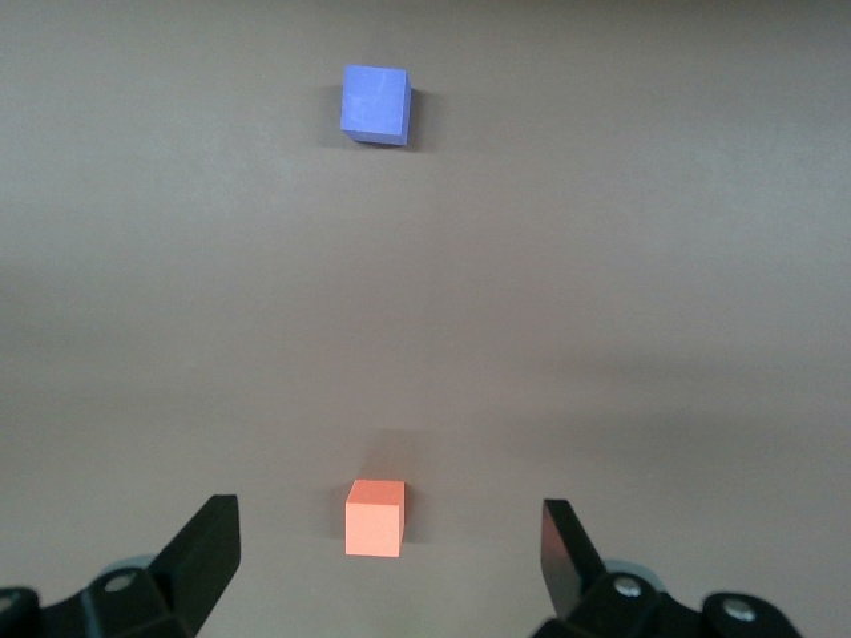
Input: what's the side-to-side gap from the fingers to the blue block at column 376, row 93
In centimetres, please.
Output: left: 3.5 cm
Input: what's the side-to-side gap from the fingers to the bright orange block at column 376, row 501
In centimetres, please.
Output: left: 4.4 cm
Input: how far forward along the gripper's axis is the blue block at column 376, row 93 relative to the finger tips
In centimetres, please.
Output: 35.7 cm
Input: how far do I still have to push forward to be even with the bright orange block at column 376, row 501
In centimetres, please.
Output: 39.4 cm
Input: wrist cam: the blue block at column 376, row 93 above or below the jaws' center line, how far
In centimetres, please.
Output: up: 23.8 cm
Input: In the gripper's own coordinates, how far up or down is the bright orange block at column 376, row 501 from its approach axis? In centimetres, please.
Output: down: 19.0 cm
